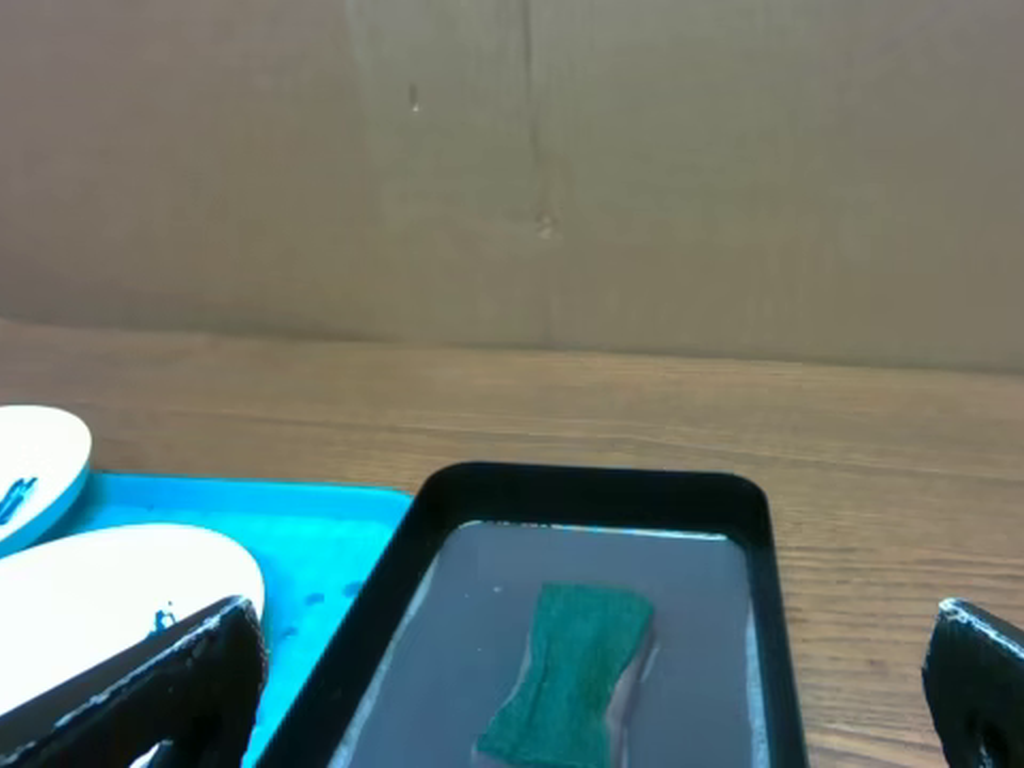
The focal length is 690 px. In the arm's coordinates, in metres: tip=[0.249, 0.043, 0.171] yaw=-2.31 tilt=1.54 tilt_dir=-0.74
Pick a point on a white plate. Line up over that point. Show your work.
White plate: at (39, 615)
Spot straight below the gripper: below the image
Gap right in the image ≈ -0.283 m
Gap up in the image ≈ 0.182 m
Image right, in the arm's axes = (cos(yaw), sin(yaw)) = (cos(-2.31), sin(-2.31)) = (-0.674, -0.739)
Image up, in the arm's axes = (-sin(yaw), cos(yaw)) = (0.739, -0.674)
Move = gap right × image right + gap up × image up = -0.283 × (-0.674, -0.739) + 0.182 × (0.739, -0.674) = (0.325, 0.086) m
Target = tip + move = (0.249, 0.043) + (0.325, 0.086) = (0.574, 0.129) m
Length of the move = √(0.325² + 0.086²) = 0.336 m
Lined up before moving (within 0.02 m)? 0.336 ≥ 0.02, so no
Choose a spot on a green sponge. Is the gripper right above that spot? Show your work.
Green sponge: at (557, 724)
Spot straight below the gripper: below the image
Gap right in the image ≈ -0.018 m
Gap up in the image ≈ 0.108 m
Image right, in the arm's axes = (cos(yaw), sin(yaw)) = (cos(-2.31), sin(-2.31)) = (-0.674, -0.739)
Image up, in the arm's axes = (-sin(yaw), cos(yaw)) = (0.739, -0.674)
Move = gap right × image right + gap up × image up = -0.018 × (-0.674, -0.739) + 0.108 × (0.739, -0.674) = (0.092, -0.059) m
Target = tip + move = (0.249, 0.043) + (0.092, -0.059) = (0.341, -0.016) m
Length of the move = √(0.092² + (-0.059)²) = 0.109 m
Lined up (within 0.02 m)? 0.109 ≥ 0.02, so no
